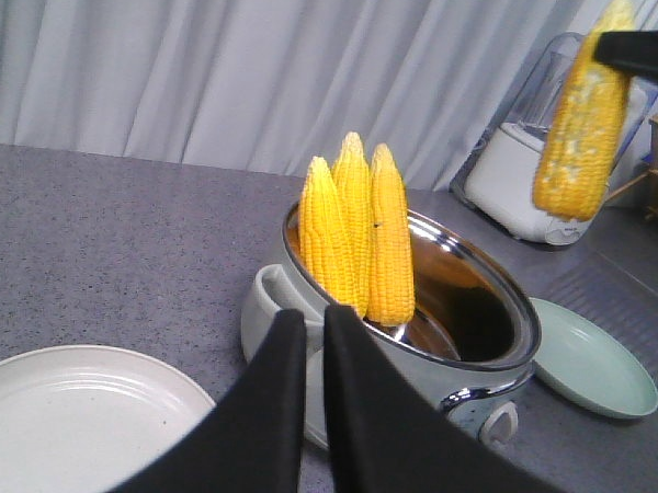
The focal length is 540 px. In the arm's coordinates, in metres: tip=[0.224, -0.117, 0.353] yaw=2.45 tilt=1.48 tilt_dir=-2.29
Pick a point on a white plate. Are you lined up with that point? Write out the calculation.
White plate: at (75, 416)
Going straight down, the gripper lands: below the picture
Gap right in the picture ~ -0.067 m
Gap up in the picture ~ 0.183 m
Picture right, in the arm's axes = (cos(yaw), sin(yaw)) = (cos(2.45), sin(2.45)) = (-0.770, 0.638)
Picture up, in the arm's axes = (-sin(yaw), cos(yaw)) = (-0.638, -0.770)
Move = gap right * picture right + gap up * picture up = -0.067 * (-0.770, 0.638) + 0.183 * (-0.638, -0.770) = (-0.065, -0.184) m
New position = tip + move = (0.224, -0.117) + (-0.065, -0.184) = (0.159, -0.301) m
Distance to move = sqrt((-0.065)**2 + (-0.184)**2) = 0.195 m
Lined up (within 0.02 m)? 0.195 >= 0.02, so no
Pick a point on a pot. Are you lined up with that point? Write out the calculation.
Pot: at (467, 347)
Going straight down, the gripper lands: below the picture
Gap right in the picture ~ 0.247 m
Gap up in the picture ~ 0.311 m
Picture right, in the arm's axes = (cos(yaw), sin(yaw)) = (cos(2.45), sin(2.45)) = (-0.770, 0.638)
Picture up, in the arm's axes = (-sin(yaw), cos(yaw)) = (-0.638, -0.770)
Move = gap right * picture right + gap up * picture up = 0.247 * (-0.770, 0.638) + 0.311 * (-0.638, -0.770) = (-0.389, -0.082) m
New position = tip + move = (0.224, -0.117) + (-0.389, -0.082) = (-0.165, -0.199) m
Distance to move = sqrt((-0.389)**2 + (-0.082)**2) = 0.398 m
Lined up (within 0.02 m)? 0.398 >= 0.02, so no
